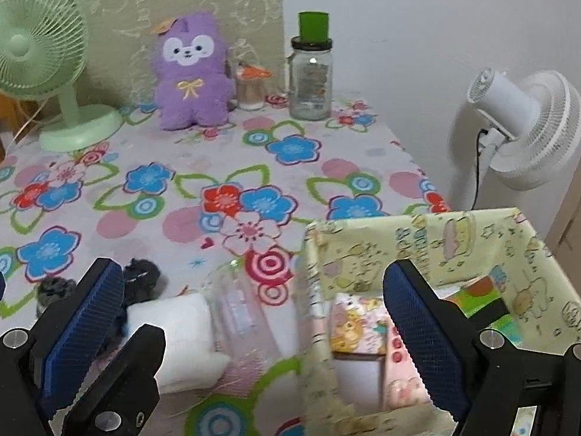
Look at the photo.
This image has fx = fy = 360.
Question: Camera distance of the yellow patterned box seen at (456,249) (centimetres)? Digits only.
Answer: 26.5

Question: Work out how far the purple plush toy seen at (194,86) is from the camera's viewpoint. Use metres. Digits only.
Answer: 0.600

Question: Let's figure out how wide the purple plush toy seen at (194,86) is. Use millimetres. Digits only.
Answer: 123

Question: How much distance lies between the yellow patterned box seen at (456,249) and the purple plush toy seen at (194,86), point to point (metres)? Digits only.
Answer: 0.475

